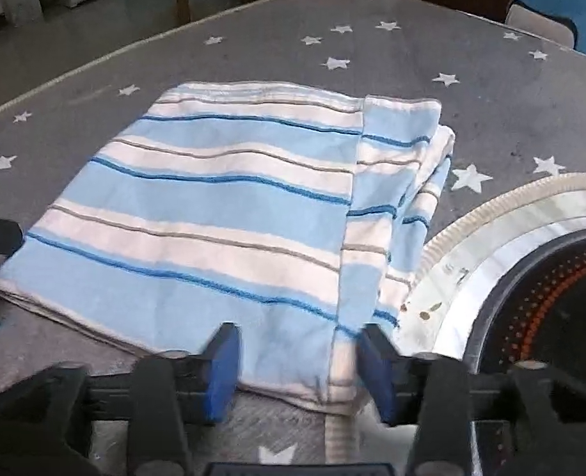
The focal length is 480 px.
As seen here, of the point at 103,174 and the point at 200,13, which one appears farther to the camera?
the point at 200,13

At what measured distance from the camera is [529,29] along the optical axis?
3.193 ft

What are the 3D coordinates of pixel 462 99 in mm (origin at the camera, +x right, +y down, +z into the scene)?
(133, -108, 346)

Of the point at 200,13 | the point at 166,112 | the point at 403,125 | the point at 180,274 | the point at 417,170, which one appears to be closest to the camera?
the point at 180,274

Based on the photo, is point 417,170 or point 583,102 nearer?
point 417,170

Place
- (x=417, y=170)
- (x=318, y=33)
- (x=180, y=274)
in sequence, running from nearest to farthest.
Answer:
(x=180, y=274) < (x=417, y=170) < (x=318, y=33)

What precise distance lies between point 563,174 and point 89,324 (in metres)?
0.288

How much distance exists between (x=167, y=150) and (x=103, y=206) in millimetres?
56

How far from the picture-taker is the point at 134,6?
318.3cm

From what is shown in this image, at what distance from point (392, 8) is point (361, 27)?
8.7 centimetres

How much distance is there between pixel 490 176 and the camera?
27.7 centimetres

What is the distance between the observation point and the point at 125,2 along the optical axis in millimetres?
3319

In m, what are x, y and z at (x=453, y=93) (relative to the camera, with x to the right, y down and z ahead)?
(0.129, -0.115, 0.354)

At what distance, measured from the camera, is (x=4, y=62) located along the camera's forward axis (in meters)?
2.729

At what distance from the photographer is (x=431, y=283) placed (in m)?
0.224

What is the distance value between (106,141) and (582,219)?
34.0cm

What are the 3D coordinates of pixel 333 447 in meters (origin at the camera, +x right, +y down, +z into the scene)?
(0.015, 0.079, 0.165)

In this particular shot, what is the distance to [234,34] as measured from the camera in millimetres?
488

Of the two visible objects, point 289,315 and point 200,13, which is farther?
point 200,13

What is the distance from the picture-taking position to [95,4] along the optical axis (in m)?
3.439

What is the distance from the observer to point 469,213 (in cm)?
25.5

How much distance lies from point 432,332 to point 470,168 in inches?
5.01

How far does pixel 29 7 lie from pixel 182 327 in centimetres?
455.5
